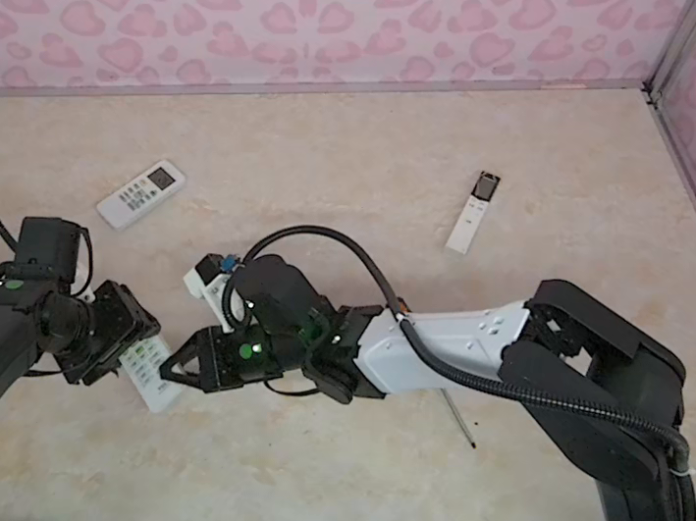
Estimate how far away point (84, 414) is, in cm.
87.9
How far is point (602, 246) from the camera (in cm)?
104.3
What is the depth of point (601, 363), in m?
0.54
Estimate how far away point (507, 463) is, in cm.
85.0
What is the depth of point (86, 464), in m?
0.85
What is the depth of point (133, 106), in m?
1.22
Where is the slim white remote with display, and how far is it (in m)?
(476, 204), 1.059 m
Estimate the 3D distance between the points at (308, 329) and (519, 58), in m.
0.72
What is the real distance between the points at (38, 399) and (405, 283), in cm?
48.6
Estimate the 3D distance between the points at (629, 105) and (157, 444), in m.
0.92
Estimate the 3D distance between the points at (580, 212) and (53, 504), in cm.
80.7
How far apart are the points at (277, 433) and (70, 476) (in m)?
0.24
